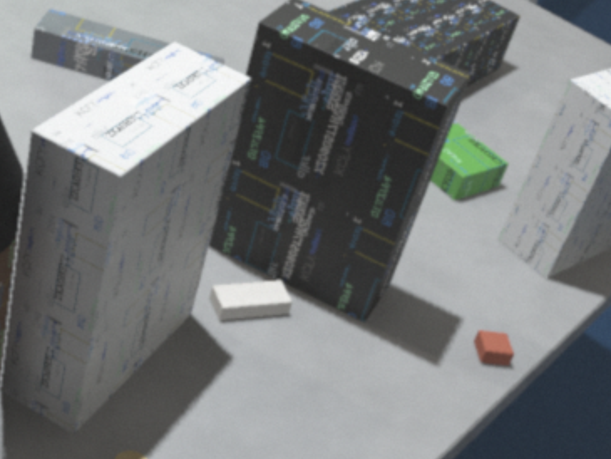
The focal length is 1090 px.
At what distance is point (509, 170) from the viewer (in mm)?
1130

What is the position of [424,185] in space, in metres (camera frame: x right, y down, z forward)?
(0.092, -0.034, 0.836)

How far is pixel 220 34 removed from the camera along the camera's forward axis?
1206 mm

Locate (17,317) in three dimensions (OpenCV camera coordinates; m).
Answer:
(-0.181, 0.055, 0.686)

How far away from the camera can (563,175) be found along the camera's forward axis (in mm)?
948

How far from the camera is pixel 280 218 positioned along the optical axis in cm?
86.2

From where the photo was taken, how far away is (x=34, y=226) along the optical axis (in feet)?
2.103

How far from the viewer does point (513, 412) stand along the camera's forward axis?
1.880 m

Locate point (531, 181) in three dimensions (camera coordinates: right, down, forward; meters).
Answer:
(0.204, -0.043, 0.976)

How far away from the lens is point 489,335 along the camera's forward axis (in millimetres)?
883

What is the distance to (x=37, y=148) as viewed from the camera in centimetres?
61.0

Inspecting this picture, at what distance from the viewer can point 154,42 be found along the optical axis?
1.083 meters
